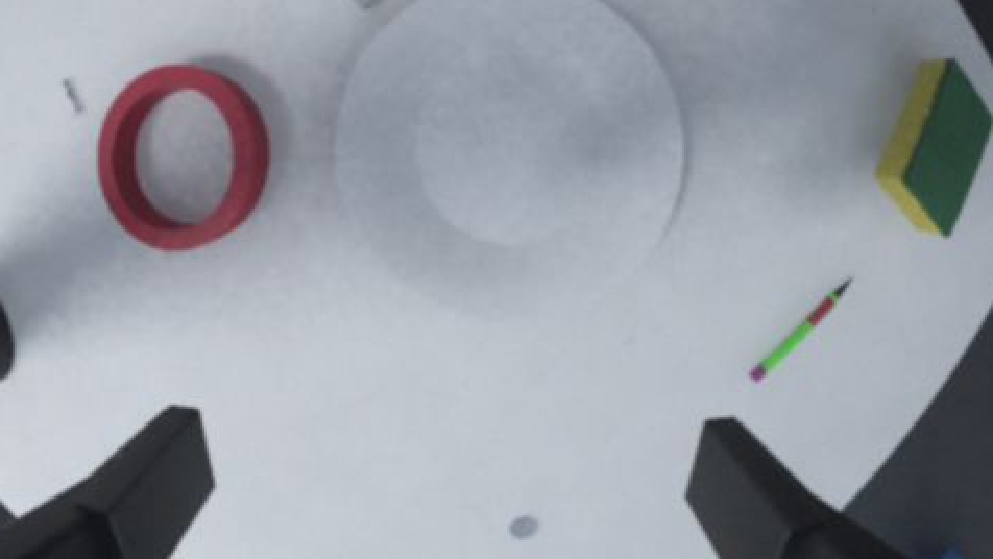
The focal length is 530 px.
how far left or right do the fingers have to go to be in line with the roll of tape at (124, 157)
The lateral shift required before the jaws line up with the roll of tape is 7.3 inches to the left.

Please identify which of the spot at (716, 228) and the bolt is closest to the gripper fingertips.
Of the spot at (716, 228) and the bolt, the one the claw is nearest to is the spot at (716, 228).

How much approach distance remains between the fingertips and the sponge located at (935, 147)?
For the fingertips to be even with the sponge located at (935, 147), the arm must advance 5.9 inches.

The coin, relative to the gripper: left side or right side?
The coin lies to the gripper's right.

Could you work out how far sideways the hand needs to shift to line up with the sponge located at (935, 147)?
To be in line with the sponge located at (935, 147), the fingertips should slide 11.7 inches to the right.

Please report the up or down distance, in the wrist camera image, between the gripper's pointing line and the coin.
In the eye-in-hand camera, the up/down gap between the gripper's aim and the coin is 7.0 inches down.

Which side of the fingers is the pen on, and how far over?
The side-to-side move that centers the gripper on the pen is 8.4 inches to the right.

How far apart sideways are the gripper tips and the spot at (366, 276), and in what direction?
The lateral shift required before the jaws line up with the spot at (366, 276) is 1.9 inches to the left.

